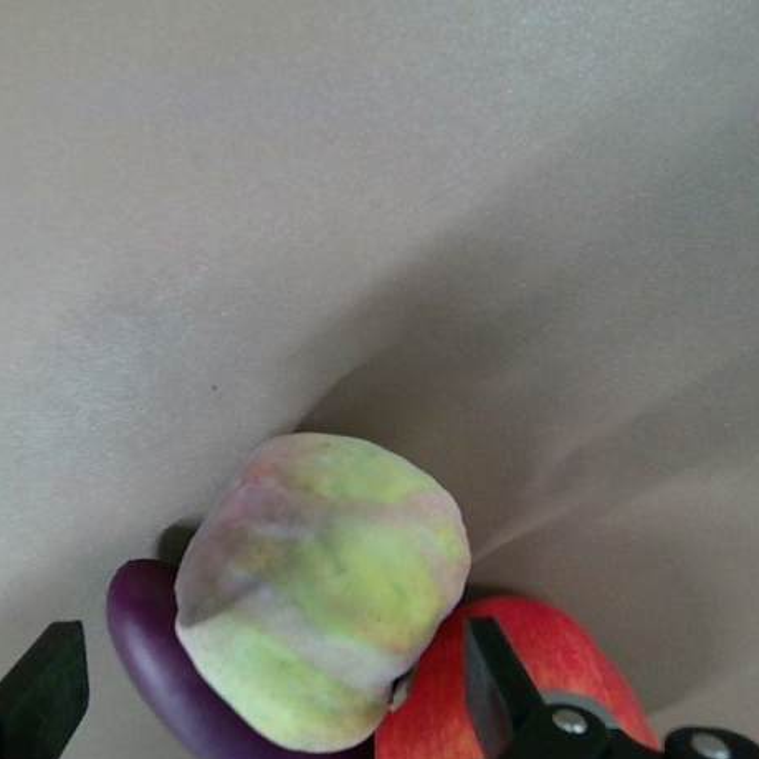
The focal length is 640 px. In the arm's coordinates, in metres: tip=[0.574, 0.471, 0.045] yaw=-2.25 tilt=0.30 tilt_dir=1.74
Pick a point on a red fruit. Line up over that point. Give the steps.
Red fruit: at (425, 739)
Spot straight below the gripper: (275, 632)
Error right in the picture: about 0.039 m
Error up in the picture: about -0.021 m
Picture right, in the arm's axes = (cos(yaw), sin(yaw)) = (cos(-2.25), sin(-2.25)) = (-0.628, -0.778)
Picture up, in the arm's axes = (-sin(yaw), cos(yaw)) = (0.778, -0.628)
Move = error right * picture right + error up * picture up = 0.039 * (-0.628, -0.778) + (-0.021) * (0.778, -0.628) = (-0.041, -0.017) m
Target = tip + move = (0.574, 0.471) + (-0.041, -0.017) = (0.533, 0.454) m
Distance to move = sqrt((-0.041)^2 + (-0.017)^2) = 0.044 m
Lined up before the move (within 0.02 m)? 0.044 >= 0.02, so no
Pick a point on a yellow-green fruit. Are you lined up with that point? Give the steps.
Yellow-green fruit: at (323, 571)
Spot straight below the gripper: (275, 632)
Error right in the picture: about 0.013 m
Error up in the picture: about 0.025 m
Picture right, in the arm's axes = (cos(yaw), sin(yaw)) = (cos(-2.25), sin(-2.25)) = (-0.628, -0.778)
Picture up, in the arm's axes = (-sin(yaw), cos(yaw)) = (0.778, -0.628)
Move = error right * picture right + error up * picture up = 0.013 * (-0.628, -0.778) + 0.025 * (0.778, -0.628) = (0.011, -0.026) m
Target = tip + move = (0.574, 0.471) + (0.011, -0.026) = (0.585, 0.445) m
Distance to move = sqrt(0.011^2 + (-0.026)^2) = 0.028 m
Lined up (within 0.02 m)? 0.028 >= 0.02, so no
